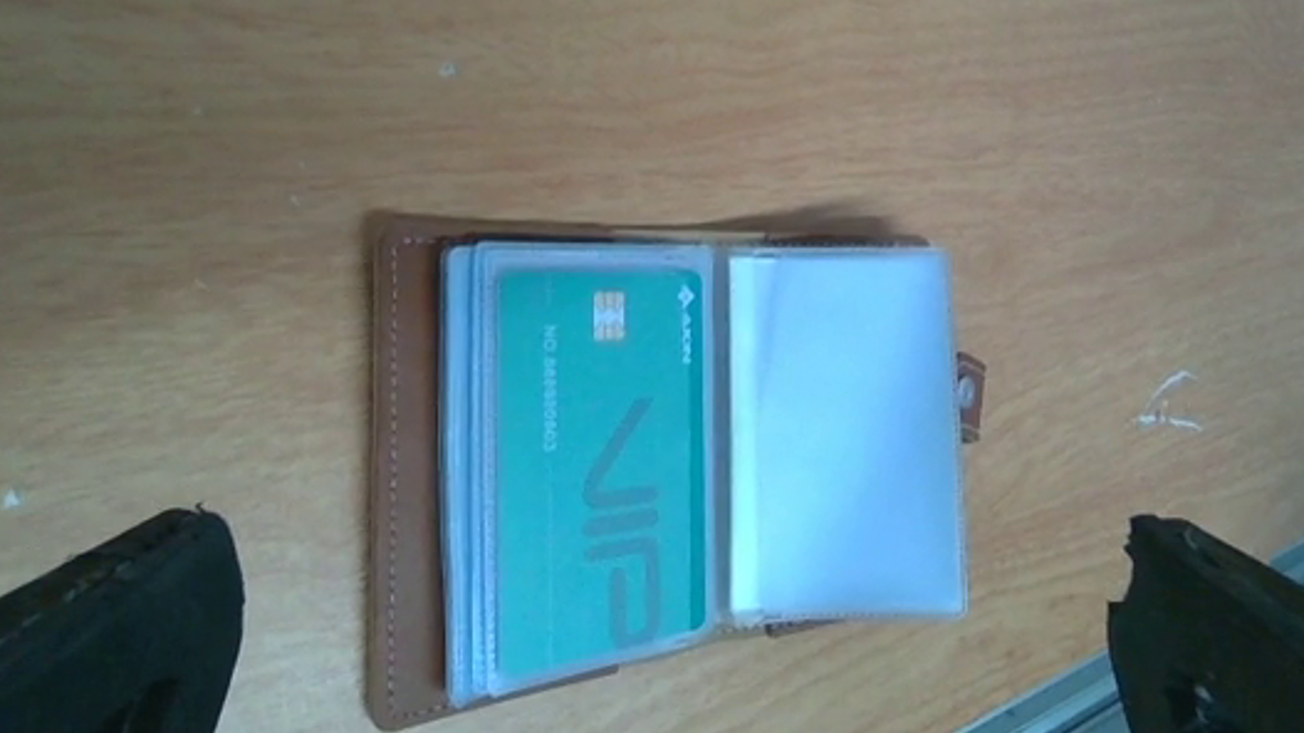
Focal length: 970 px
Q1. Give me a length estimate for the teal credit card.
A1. 9 centimetres

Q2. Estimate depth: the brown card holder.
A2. 20 centimetres

